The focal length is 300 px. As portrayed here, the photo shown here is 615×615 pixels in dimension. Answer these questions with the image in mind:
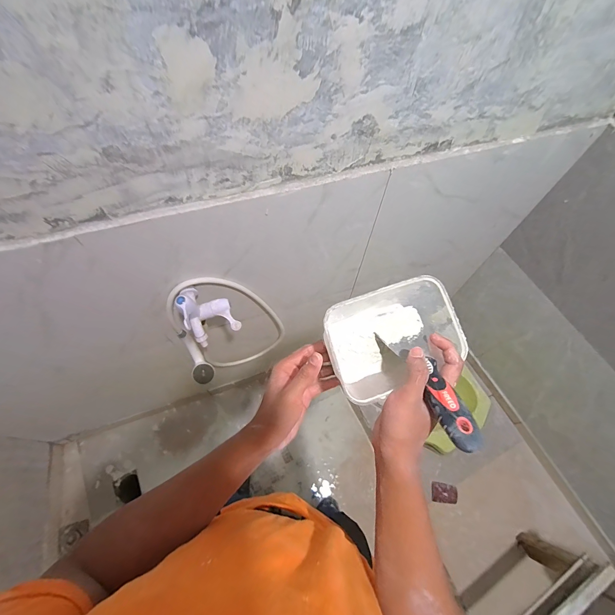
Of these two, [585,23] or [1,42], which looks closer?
[1,42]

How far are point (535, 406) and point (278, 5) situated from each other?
4.918ft

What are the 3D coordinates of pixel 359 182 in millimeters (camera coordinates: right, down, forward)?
(107, -256, 625)

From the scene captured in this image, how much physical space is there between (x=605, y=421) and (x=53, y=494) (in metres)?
1.984

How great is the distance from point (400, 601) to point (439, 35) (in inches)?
28.33

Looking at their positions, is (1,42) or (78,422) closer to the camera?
(1,42)

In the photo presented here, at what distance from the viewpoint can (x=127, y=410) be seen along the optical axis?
1259 mm

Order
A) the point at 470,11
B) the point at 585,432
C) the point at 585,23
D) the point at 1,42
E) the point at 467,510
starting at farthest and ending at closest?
the point at 467,510, the point at 585,432, the point at 585,23, the point at 470,11, the point at 1,42

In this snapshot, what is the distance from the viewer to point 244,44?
37.9 cm

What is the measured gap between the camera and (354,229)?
74.9 cm

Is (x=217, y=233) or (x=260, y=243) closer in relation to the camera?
(x=217, y=233)

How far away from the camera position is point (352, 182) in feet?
2.032

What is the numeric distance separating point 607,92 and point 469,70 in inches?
16.12

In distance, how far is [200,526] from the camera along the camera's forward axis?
1.146ft

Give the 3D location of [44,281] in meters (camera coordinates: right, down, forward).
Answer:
(-0.478, -0.047, 0.554)

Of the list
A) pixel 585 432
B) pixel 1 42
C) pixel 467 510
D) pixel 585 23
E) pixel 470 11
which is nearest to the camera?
pixel 1 42

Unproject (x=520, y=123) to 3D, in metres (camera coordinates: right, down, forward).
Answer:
(0.459, -0.396, 0.655)

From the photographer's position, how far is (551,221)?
0.922 metres

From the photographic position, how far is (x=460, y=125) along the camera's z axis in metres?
0.603

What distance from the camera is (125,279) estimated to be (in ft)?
2.057

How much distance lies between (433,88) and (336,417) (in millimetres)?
1225

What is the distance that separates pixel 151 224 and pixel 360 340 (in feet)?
1.382

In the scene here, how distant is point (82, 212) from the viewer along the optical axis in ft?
1.595
